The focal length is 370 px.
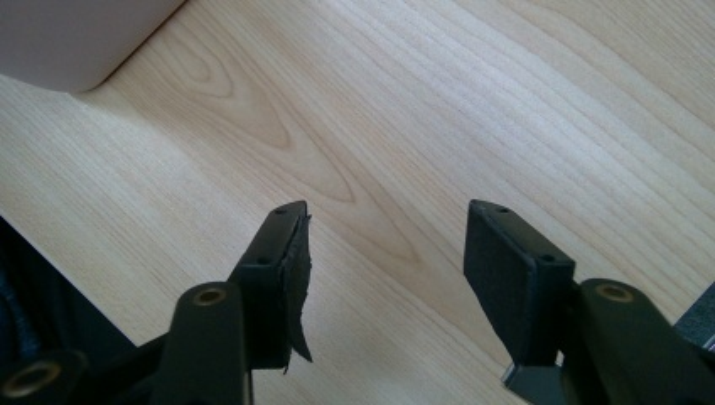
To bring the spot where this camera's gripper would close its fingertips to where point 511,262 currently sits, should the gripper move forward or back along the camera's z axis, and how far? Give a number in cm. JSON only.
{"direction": "back", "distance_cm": 3.5}

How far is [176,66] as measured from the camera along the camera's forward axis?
168 mm

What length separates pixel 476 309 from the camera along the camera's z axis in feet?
0.519

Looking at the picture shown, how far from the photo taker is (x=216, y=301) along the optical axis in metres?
0.066

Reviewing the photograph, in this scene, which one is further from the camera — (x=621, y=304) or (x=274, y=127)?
(x=274, y=127)

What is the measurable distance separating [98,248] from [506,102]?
19.6cm

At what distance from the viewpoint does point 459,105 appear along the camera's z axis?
0.528 ft

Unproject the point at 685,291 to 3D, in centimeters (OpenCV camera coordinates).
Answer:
(13.9, 3.8, 15.4)

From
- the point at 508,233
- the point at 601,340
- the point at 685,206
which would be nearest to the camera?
the point at 601,340

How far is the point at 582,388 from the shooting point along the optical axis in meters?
0.062

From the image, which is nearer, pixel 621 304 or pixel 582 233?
pixel 621 304

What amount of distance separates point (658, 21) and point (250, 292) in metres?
0.198

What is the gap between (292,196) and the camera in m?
0.164

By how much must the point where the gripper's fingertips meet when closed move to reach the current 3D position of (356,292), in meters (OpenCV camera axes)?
(-0.009, 0.033, 0.049)

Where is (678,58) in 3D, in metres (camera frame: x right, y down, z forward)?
(0.138, -0.062, 0.156)

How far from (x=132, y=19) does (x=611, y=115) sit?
206 millimetres

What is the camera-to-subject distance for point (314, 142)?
0.164m

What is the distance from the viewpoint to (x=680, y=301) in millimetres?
154

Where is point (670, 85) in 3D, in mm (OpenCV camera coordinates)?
(134, -50, 156)

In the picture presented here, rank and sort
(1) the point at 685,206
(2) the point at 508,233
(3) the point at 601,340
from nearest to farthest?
(3) the point at 601,340
(2) the point at 508,233
(1) the point at 685,206

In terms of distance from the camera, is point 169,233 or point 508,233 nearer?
point 508,233

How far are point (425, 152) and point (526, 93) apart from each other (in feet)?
0.167

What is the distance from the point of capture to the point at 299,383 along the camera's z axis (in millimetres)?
161

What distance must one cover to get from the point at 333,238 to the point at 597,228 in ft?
0.376

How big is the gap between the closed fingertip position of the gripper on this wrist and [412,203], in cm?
5.1

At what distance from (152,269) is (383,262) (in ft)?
0.345

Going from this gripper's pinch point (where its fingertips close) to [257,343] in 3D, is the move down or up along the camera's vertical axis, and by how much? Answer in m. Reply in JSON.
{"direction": "down", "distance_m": 0.022}
